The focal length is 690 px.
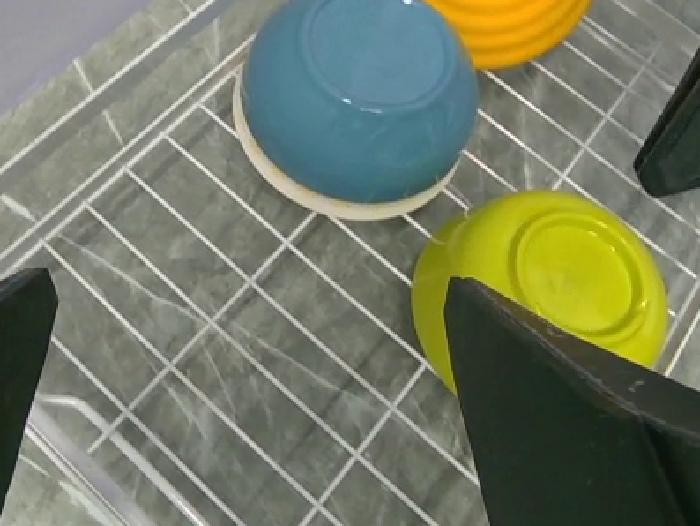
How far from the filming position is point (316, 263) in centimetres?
37.6

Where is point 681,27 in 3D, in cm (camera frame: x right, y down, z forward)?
(23.2, -16.6, 49.8)

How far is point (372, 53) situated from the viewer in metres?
0.30

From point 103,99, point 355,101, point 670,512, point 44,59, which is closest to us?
point 670,512

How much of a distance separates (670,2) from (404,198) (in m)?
0.31

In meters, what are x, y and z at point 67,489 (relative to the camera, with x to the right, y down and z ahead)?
(-0.129, 0.104, 0.311)

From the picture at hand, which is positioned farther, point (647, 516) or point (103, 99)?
point (103, 99)

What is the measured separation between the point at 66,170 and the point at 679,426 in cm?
34.8

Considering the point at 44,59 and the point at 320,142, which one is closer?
the point at 320,142

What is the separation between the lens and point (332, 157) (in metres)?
0.30

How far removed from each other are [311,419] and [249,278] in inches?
3.09

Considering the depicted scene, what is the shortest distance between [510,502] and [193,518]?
0.786ft

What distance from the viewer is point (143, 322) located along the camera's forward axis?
0.34 m

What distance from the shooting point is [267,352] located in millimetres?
354

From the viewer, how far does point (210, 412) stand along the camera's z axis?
337 millimetres

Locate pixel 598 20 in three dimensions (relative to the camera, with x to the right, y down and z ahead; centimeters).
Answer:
(17.1, -16.8, 48.5)

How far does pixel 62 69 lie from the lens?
0.38 m

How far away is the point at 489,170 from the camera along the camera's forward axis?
0.42 metres

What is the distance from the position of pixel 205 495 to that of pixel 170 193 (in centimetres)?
15.6

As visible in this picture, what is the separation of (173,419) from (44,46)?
0.21 m

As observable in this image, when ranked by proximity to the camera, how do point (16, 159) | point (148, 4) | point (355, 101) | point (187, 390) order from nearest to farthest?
point (16, 159)
point (355, 101)
point (187, 390)
point (148, 4)

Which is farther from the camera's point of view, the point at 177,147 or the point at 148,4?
the point at 148,4

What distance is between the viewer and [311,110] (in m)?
0.30
